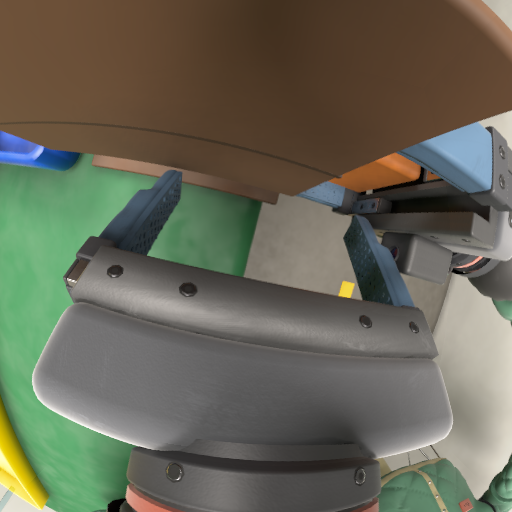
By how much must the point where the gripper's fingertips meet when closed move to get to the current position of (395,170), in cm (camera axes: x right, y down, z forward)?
(5.8, -0.9, -4.9)

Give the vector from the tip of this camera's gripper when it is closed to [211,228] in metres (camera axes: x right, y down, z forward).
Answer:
(-0.047, 0.007, 0.065)

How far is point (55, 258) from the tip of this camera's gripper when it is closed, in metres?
0.23

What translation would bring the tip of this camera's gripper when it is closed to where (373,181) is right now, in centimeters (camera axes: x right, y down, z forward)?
(6.0, -1.1, -2.2)

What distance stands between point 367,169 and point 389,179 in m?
0.01

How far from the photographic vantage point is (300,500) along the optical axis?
2.4 centimetres

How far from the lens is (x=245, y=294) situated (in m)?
0.06

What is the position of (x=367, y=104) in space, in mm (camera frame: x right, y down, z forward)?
(18, -25, 32)

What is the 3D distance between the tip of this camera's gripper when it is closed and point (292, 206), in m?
0.81

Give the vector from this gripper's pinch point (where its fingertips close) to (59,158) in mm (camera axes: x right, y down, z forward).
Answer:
(-184, -56, 12)

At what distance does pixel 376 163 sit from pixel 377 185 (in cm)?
3.5

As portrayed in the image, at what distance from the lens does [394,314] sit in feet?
0.23

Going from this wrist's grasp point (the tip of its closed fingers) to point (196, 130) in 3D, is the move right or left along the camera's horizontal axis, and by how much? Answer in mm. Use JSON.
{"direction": "left", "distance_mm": 26}

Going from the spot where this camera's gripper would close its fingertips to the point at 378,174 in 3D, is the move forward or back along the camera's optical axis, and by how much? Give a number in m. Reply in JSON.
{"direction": "back", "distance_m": 0.036}

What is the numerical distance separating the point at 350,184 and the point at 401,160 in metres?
0.05

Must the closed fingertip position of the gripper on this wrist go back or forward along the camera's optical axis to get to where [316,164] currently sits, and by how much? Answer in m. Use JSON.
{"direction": "back", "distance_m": 0.076}

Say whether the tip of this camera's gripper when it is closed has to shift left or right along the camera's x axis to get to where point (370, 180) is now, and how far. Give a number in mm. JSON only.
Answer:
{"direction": "right", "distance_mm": 58}

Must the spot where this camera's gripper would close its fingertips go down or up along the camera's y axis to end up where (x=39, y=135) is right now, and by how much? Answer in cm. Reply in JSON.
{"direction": "up", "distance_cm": 3.4}

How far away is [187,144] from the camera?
8.3 centimetres

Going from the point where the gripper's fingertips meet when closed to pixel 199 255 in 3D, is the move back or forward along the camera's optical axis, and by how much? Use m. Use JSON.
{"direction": "forward", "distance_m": 0.067}
